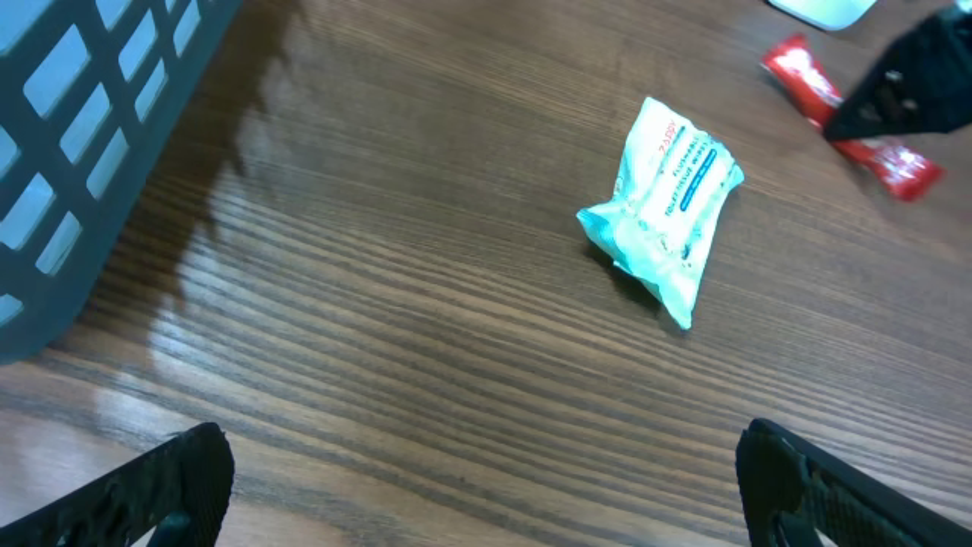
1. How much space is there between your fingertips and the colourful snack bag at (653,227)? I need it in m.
0.194 meters.
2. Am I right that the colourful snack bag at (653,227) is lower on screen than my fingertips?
No.
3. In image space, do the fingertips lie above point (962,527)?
Yes.
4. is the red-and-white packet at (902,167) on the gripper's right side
Yes.
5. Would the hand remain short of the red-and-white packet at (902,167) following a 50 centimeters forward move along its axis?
No.
